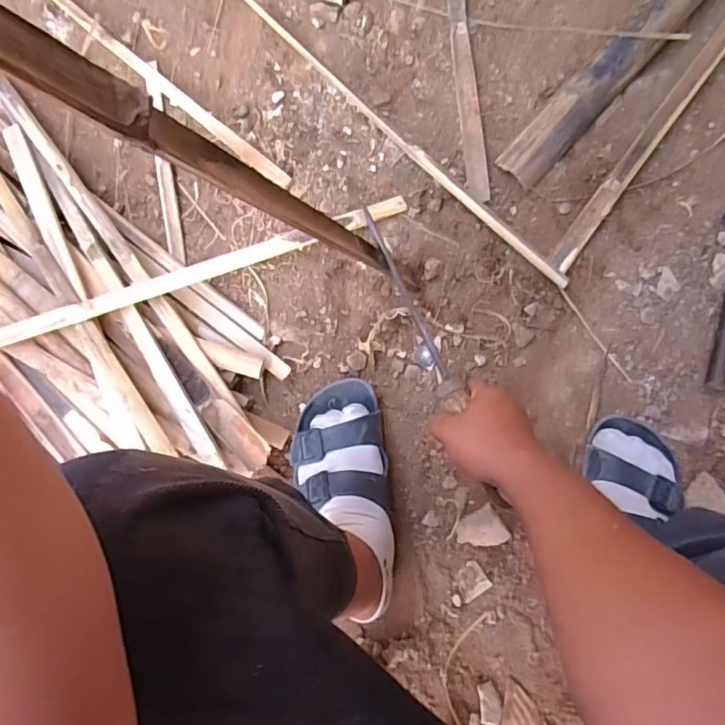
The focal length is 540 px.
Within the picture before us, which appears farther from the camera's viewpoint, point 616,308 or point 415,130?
point 415,130

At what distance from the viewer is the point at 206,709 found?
0.243 metres

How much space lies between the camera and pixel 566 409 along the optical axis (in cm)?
64.6

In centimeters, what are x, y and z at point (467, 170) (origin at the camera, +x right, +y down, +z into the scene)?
(13.9, -25.4, 70.4)

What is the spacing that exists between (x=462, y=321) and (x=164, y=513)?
0.490m

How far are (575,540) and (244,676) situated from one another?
0.197m

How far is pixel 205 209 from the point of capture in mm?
753

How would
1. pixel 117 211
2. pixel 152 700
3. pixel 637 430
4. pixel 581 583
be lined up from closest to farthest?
pixel 152 700, pixel 581 583, pixel 637 430, pixel 117 211

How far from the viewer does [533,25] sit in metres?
0.743

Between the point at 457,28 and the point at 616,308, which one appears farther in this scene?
the point at 457,28

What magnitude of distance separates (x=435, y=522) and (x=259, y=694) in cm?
41.1

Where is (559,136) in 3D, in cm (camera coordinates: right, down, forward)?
(25.0, -28.7, 67.2)

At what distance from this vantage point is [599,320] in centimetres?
66.5

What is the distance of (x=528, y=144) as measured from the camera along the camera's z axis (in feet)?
2.215

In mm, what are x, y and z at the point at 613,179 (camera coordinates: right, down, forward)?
(318, -232, 665)

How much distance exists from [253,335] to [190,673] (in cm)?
49.6

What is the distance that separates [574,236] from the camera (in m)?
0.675

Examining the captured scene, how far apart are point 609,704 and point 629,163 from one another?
626mm

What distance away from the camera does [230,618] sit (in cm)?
25.9

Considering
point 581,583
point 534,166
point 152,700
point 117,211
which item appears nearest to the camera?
point 152,700

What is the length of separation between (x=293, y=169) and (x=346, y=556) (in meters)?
0.507

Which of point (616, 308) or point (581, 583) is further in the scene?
point (616, 308)

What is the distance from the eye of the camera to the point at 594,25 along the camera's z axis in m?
0.727
